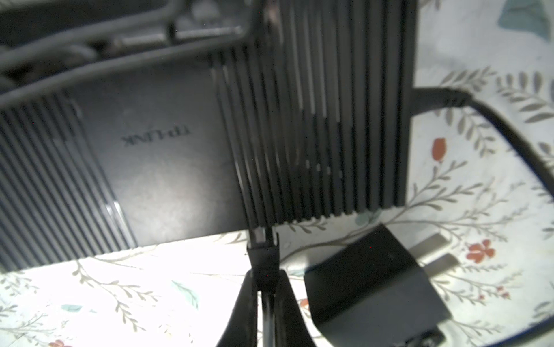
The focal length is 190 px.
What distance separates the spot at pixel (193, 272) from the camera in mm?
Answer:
About 105mm.
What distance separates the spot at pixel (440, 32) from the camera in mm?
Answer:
About 69mm.
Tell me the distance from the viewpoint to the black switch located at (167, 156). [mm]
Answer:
About 55mm.
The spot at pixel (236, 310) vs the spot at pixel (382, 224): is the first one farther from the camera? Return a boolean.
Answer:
False
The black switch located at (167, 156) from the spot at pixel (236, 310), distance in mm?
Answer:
About 55mm.
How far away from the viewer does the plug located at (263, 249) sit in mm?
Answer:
About 78mm.
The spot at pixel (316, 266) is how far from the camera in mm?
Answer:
About 103mm.
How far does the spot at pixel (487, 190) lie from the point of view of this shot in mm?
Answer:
About 89mm.
